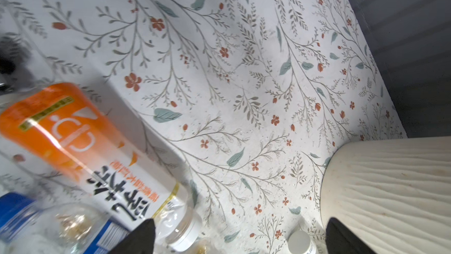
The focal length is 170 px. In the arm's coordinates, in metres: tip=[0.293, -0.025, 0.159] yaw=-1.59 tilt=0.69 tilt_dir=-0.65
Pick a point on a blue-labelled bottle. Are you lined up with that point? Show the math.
Blue-labelled bottle: at (46, 242)
Where the gripper would land if lowered straight down: (188, 180)
Error right in the picture ~ -0.132 m
Error up in the picture ~ -0.044 m
Picture right, in the arm's axes = (cos(yaw), sin(yaw)) = (cos(-1.59), sin(-1.59)) = (-0.019, -1.000)
Picture up, in the arm's axes = (-sin(yaw), cos(yaw)) = (1.000, -0.019)
Move = error right * picture right + error up * picture up = -0.132 * (-0.019, -1.000) + (-0.044) * (1.000, -0.019) = (-0.041, 0.133) m
Target = tip + move = (0.293, -0.025) + (-0.041, 0.133) = (0.252, 0.108) m
Length of the move = sqrt((-0.041)**2 + 0.133**2) = 0.139 m
Lined up (within 0.02 m)? 0.139 >= 0.02, so no
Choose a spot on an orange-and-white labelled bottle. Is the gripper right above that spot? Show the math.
Orange-and-white labelled bottle: at (99, 162)
Where the gripper would land if lowered straight down: (188, 180)
Error right in the picture ~ -0.083 m
Error up in the picture ~ 0.029 m
Picture right, in the arm's axes = (cos(yaw), sin(yaw)) = (cos(-1.59), sin(-1.59)) = (-0.019, -1.000)
Picture up, in the arm's axes = (-sin(yaw), cos(yaw)) = (1.000, -0.019)
Move = error right * picture right + error up * picture up = -0.083 * (-0.019, -1.000) + 0.029 * (1.000, -0.019) = (0.031, 0.082) m
Target = tip + move = (0.293, -0.025) + (0.031, 0.082) = (0.324, 0.057) m
Length of the move = sqrt(0.031**2 + 0.082**2) = 0.088 m
Lined up (within 0.02 m)? 0.088 >= 0.02, so no
